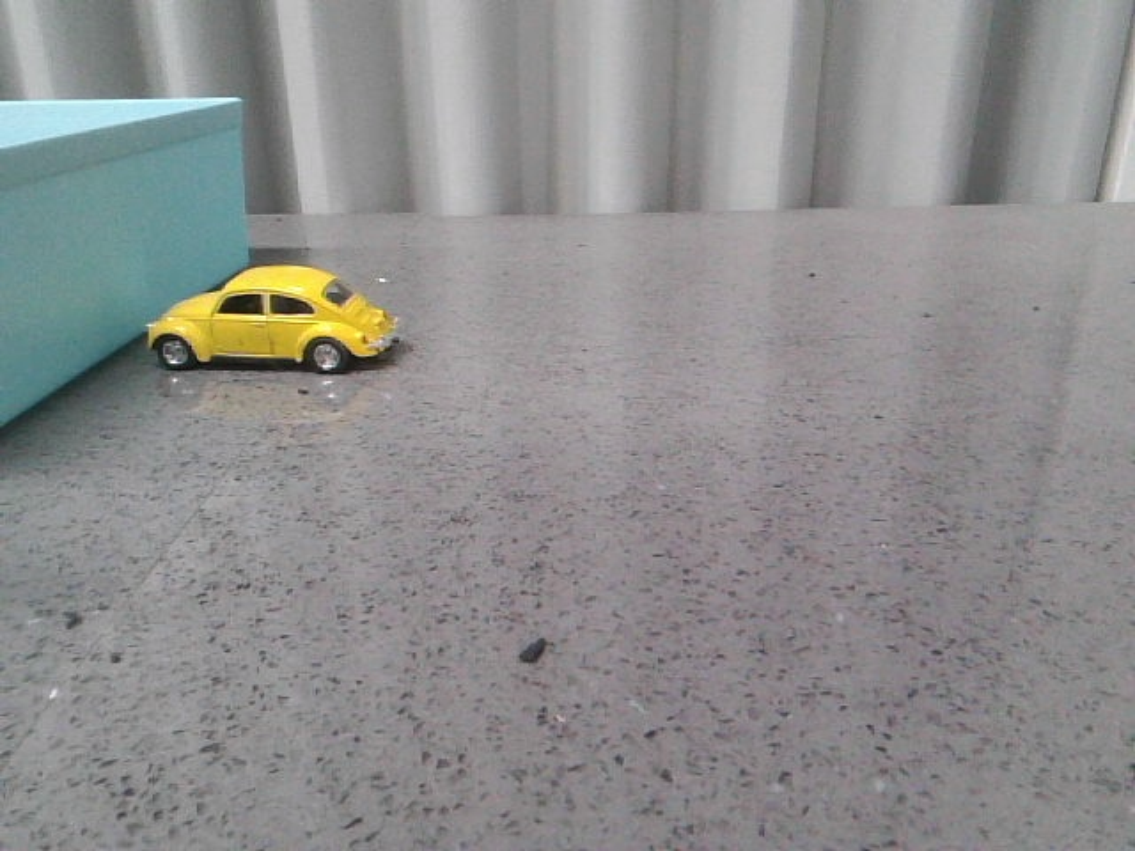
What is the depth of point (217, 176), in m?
0.51
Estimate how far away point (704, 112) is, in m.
0.75
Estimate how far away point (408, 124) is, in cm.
78.2
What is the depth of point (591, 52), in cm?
68.9
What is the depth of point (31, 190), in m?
0.34
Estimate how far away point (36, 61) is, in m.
0.69
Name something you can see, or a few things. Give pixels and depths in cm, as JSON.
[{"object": "yellow toy beetle car", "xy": [309, 314], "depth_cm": 37.9}, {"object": "grey pleated curtain", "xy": [348, 105], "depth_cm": 71.4}]
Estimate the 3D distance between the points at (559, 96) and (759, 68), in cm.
17.7
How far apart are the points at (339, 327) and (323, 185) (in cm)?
38.7
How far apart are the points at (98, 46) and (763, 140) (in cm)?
54.9
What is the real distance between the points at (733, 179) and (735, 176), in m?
0.003
